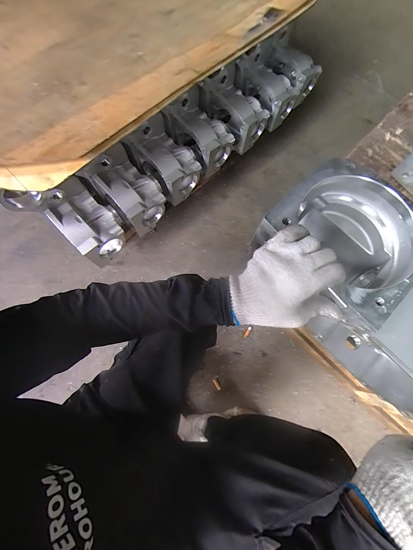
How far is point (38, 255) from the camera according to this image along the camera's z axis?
0.991 m

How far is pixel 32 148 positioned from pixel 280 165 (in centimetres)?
93.8

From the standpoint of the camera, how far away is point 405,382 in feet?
1.190

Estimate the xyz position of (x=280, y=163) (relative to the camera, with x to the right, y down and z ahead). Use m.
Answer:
(0.329, -0.498, 1.118)

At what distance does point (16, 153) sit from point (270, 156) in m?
0.946

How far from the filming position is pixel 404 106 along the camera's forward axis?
1.954 feet

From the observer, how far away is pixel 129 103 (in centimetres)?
57.6

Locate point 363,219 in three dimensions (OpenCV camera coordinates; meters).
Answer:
(0.244, -0.087, 0.389)

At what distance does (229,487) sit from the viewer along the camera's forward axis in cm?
43.1

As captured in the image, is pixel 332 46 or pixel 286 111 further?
pixel 332 46

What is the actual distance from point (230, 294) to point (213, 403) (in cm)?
69.0

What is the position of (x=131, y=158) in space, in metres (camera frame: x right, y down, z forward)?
(-0.230, -0.358, 0.768)

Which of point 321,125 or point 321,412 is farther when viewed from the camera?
point 321,125

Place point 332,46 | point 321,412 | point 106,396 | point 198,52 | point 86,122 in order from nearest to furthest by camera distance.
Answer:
point 106,396, point 86,122, point 198,52, point 321,412, point 332,46

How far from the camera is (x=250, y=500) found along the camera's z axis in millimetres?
415

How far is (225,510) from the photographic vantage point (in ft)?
1.342

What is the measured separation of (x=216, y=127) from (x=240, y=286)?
699mm

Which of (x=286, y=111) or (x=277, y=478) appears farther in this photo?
(x=286, y=111)

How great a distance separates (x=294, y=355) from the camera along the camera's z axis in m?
0.916

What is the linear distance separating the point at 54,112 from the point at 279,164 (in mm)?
878

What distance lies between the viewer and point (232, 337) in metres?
0.921

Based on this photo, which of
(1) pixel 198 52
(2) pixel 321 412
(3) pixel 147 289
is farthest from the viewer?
(2) pixel 321 412

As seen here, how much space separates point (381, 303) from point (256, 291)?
5.77 inches
